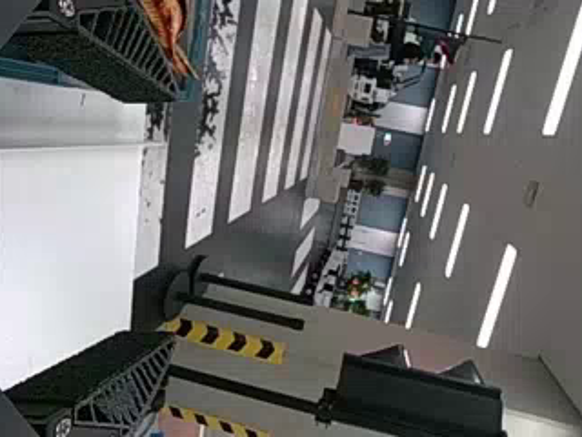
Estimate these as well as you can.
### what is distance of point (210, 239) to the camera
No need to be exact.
~122 inches

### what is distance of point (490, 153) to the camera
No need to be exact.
~219 inches

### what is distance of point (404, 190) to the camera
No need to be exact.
~579 inches

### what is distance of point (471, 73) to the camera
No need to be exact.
~315 inches

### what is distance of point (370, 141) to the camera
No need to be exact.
~351 inches

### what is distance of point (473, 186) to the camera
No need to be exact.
~240 inches

